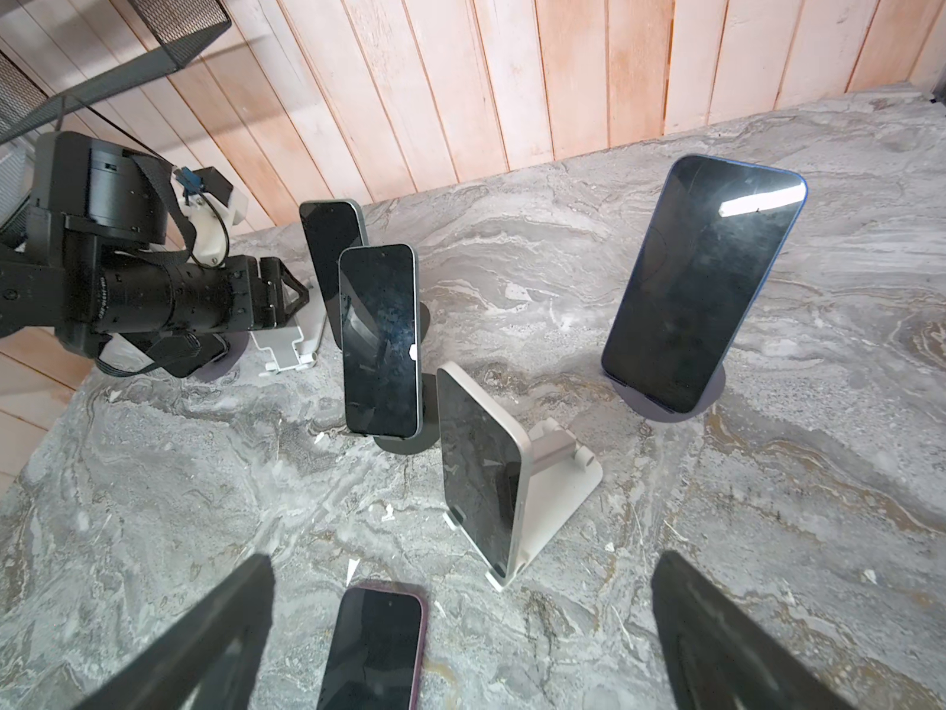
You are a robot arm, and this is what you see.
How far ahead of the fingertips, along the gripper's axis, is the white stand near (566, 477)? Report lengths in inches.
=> I'd say 6.6 in.
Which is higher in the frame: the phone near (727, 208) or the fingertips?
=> In the frame, the phone near (727, 208) appears higher than the fingertips.
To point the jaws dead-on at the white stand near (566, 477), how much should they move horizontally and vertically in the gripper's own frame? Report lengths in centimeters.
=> Go 8.4 cm to the right and 13.4 cm down.
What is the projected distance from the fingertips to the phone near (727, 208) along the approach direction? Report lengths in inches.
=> 6.9 in forward.
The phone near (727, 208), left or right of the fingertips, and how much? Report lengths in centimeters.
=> Just about 15.7 cm to the right.
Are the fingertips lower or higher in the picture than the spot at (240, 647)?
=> In the picture, the fingertips appear higher than the spot at (240, 647).
